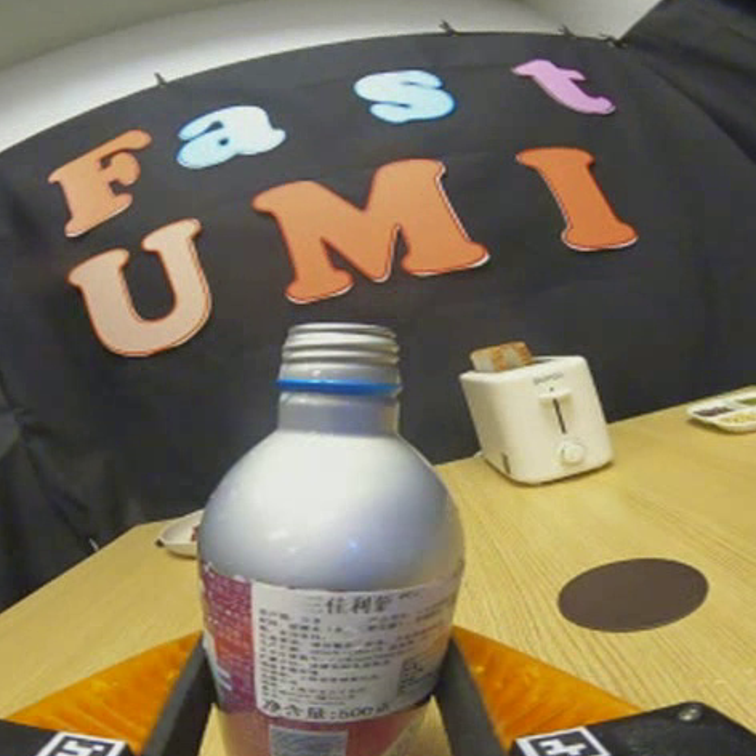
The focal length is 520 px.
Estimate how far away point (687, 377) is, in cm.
86.2
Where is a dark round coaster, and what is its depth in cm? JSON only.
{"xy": [631, 593], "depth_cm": 28.9}
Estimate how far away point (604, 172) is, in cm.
80.8
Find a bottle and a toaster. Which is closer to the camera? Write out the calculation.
Bottle: at (329, 587), depth ≈ 10.3 cm
Toaster: at (537, 415), depth ≈ 59.0 cm
Compare the depths: 10.3 < 59.0
Closer: bottle
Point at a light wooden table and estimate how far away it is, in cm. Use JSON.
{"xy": [711, 692], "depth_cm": 16.3}
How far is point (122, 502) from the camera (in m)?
1.126
